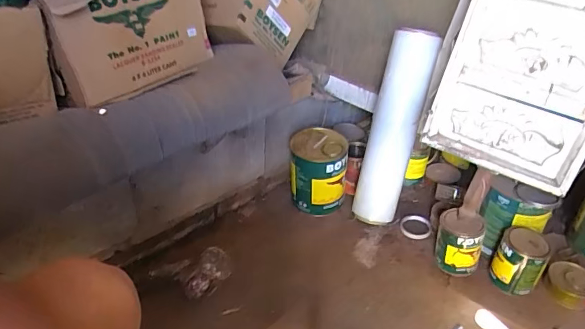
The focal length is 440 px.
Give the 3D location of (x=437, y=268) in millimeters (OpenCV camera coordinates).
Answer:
(364, 262, 1100)

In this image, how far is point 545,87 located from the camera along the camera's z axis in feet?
2.863

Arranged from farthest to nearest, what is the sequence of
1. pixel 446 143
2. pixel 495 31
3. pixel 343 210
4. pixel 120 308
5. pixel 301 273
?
pixel 343 210 → pixel 301 273 → pixel 446 143 → pixel 495 31 → pixel 120 308

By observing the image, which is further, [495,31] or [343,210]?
[343,210]

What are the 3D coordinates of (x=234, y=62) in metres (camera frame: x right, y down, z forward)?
(-0.149, -0.260, 1.116)

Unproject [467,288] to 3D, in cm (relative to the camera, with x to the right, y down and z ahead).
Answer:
(42.1, 30.0, 105.2)

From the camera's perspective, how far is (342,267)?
112.0 centimetres

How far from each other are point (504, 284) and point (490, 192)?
8.67 inches

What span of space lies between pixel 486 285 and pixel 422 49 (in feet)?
1.958

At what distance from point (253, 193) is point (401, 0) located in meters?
0.736

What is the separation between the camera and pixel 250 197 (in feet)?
4.324

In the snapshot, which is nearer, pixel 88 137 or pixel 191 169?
pixel 88 137

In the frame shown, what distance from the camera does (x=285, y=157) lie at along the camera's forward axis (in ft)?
4.448

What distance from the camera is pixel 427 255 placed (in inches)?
44.77

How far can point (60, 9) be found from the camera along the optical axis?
772 mm

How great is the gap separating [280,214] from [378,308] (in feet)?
1.242

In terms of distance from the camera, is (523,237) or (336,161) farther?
(336,161)

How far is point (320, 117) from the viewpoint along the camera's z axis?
1.366 meters

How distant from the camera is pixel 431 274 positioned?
109.1 centimetres

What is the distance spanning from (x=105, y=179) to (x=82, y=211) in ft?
0.487

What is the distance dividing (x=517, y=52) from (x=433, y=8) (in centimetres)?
51.1

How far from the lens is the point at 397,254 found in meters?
1.153

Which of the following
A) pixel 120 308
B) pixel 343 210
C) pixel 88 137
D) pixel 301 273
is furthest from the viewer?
pixel 343 210
